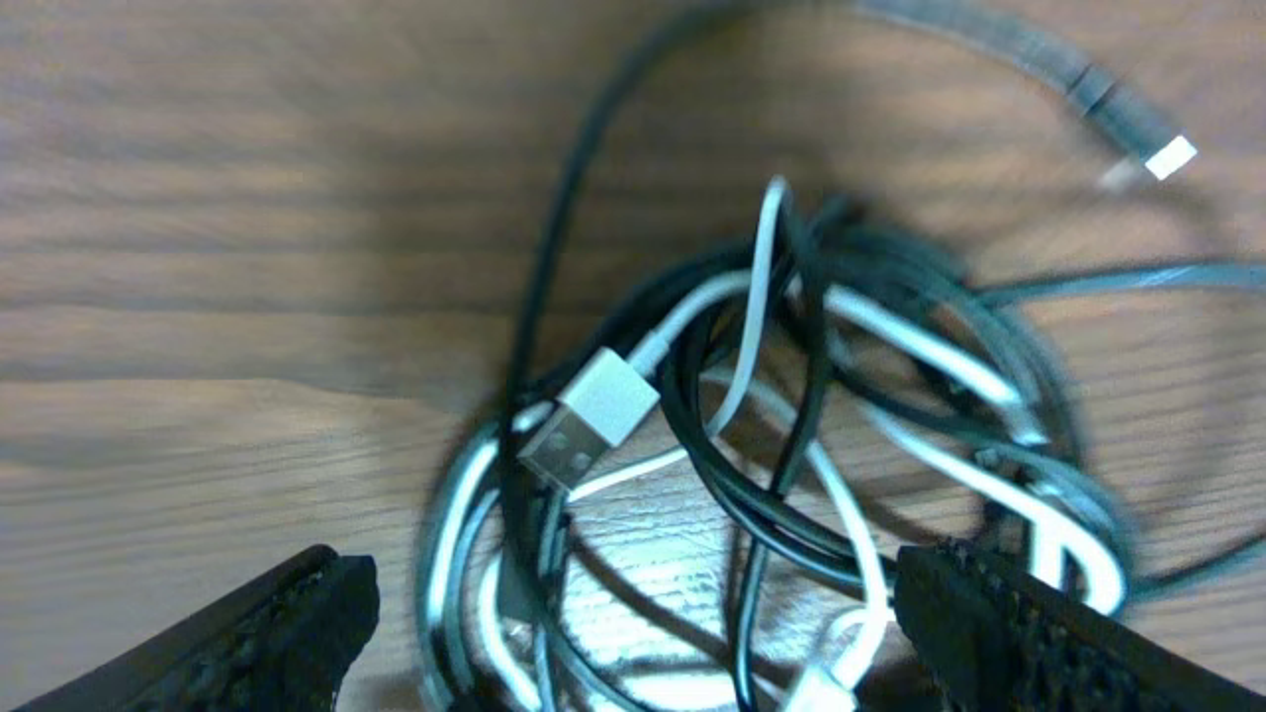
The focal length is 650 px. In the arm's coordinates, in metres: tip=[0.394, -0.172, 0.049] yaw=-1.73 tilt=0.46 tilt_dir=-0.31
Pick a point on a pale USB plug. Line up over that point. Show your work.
Pale USB plug: at (608, 398)
Where the gripper would land: (616, 501)
Offset right in the image ≈ -0.003 m
Offset up in the image ≈ 0.026 m
Image right, in the arm's axes = (cos(yaw), sin(yaw)) = (cos(-1.73), sin(-1.73)) = (-0.159, -0.987)
Image up, in the arm's axes = (-sin(yaw), cos(yaw)) = (0.987, -0.159)
Move = offset right * image right + offset up * image up = -0.003 * (-0.159, -0.987) + 0.026 * (0.987, -0.159) = (0.026, -0.001) m
Target = tip + move = (0.394, -0.172) + (0.026, -0.001) = (0.420, -0.173) m
Length of the move = sqrt(0.026^2 + (-0.001)^2) = 0.026 m
Lined up before moving (within 0.02 m)? 0.026 >= 0.02, so no
